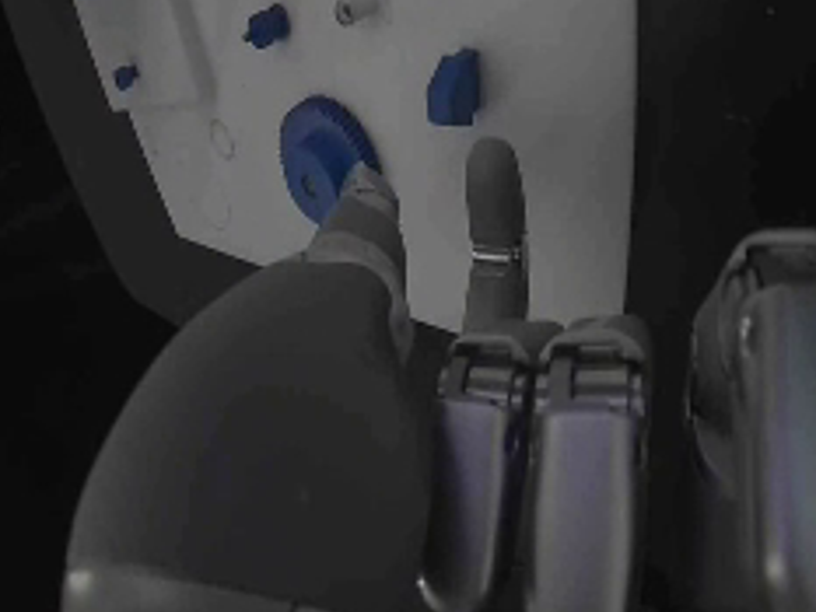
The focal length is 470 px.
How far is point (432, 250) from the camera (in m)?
0.228
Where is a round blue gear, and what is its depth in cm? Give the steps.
Pixel: (327, 141)
Endpoints: (289, 181), (355, 119)
Apparent size = √((355 − 289)² + (181 − 119)²) = 91 px
Actual size ≈ 4.2 cm
Distance = focal length × actual size / apparent size = 470 × 4.2 / 91 = 21.7 cm
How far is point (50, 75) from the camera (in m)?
0.454
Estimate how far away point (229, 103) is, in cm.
26.6
